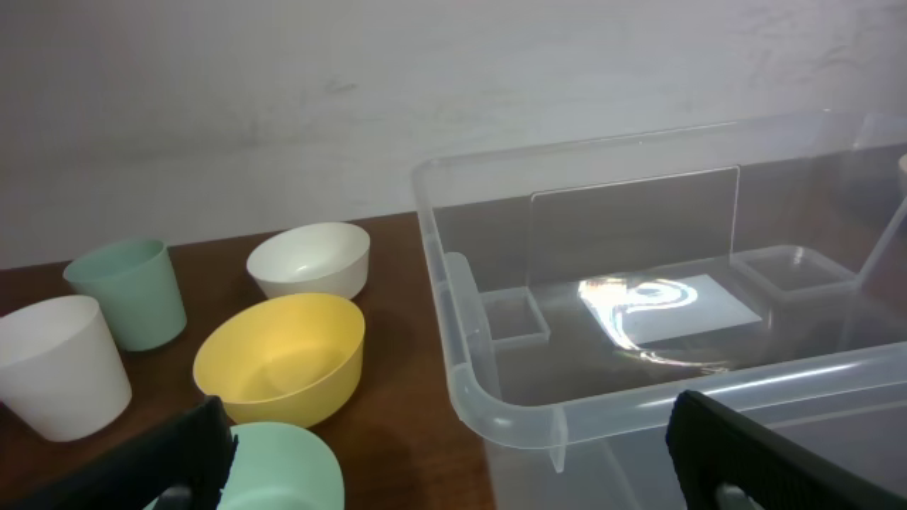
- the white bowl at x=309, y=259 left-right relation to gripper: left
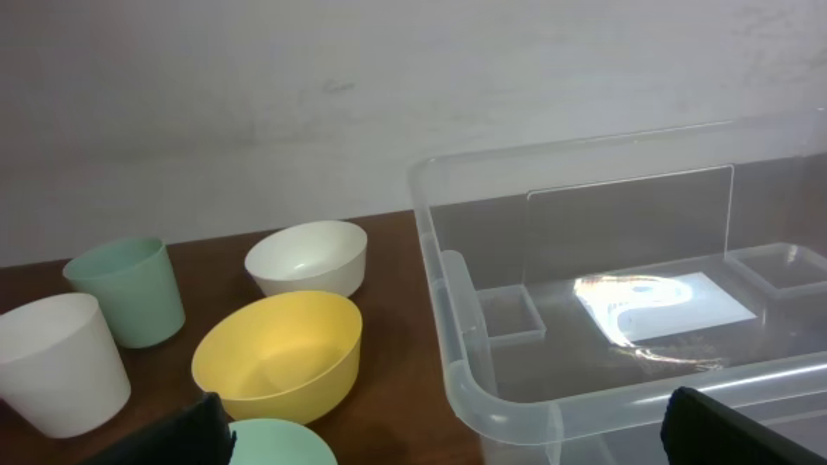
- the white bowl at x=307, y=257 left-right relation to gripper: left
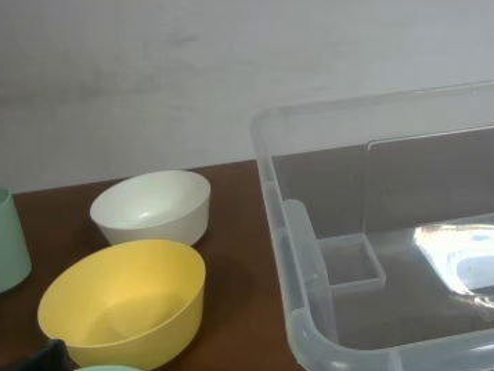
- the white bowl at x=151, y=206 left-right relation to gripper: left
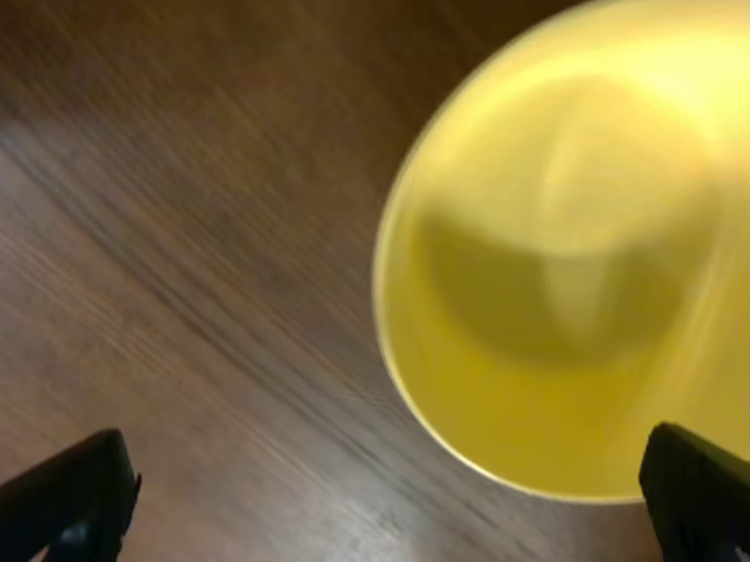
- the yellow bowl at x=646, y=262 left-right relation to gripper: right
